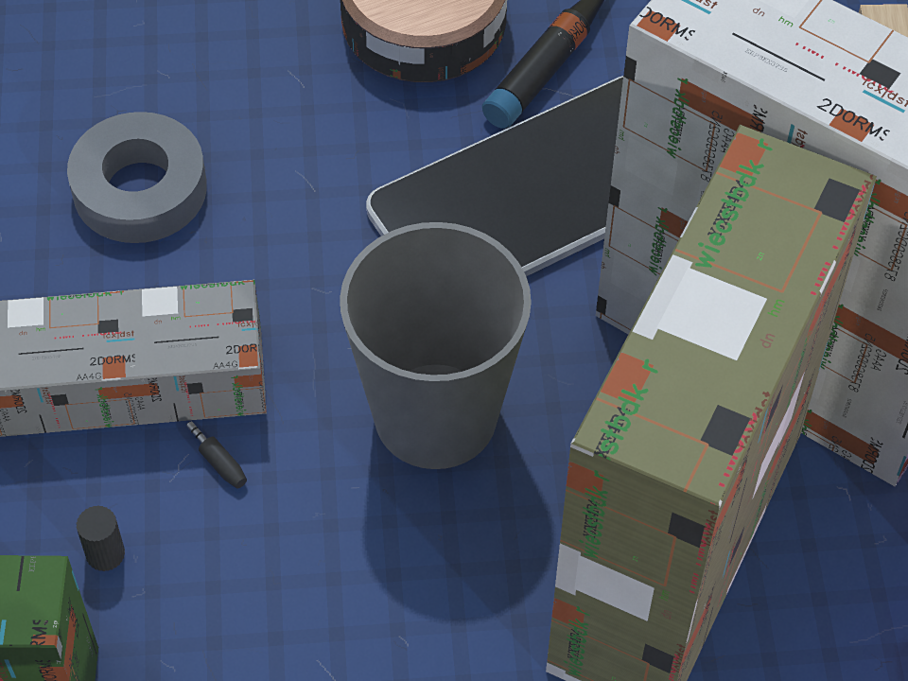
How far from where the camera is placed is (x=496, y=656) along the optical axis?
0.875 meters

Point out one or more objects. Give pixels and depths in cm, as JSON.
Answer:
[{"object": "cup", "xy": [435, 327], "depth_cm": 92.9}]

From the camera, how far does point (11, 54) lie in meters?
1.053

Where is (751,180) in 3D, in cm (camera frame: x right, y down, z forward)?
(11.1, -6.0, 76.7)

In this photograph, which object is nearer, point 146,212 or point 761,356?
point 761,356

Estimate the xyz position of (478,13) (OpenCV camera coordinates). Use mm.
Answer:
(12, -163, 1023)

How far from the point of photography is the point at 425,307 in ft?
3.010

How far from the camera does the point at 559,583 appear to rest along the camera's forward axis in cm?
79.7

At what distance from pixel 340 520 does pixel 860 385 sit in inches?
9.21

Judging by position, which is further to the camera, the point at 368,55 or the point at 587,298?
the point at 368,55

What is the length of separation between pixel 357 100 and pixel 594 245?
0.146 metres

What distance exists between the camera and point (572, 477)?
2.378 feet

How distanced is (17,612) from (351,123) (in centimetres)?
34.2

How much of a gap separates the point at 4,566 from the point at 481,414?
0.698 ft

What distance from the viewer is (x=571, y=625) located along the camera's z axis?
822mm

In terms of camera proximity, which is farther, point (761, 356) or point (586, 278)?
point (586, 278)

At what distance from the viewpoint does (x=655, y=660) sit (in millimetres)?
812

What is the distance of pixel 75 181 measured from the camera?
3.233 ft
